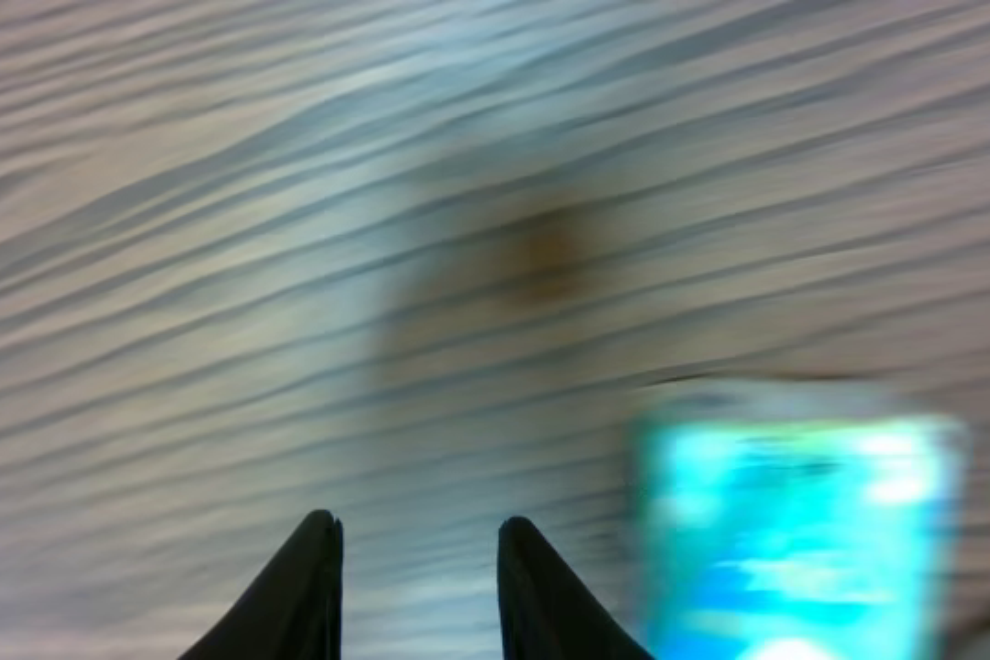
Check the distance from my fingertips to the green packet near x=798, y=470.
approx 2.8 in
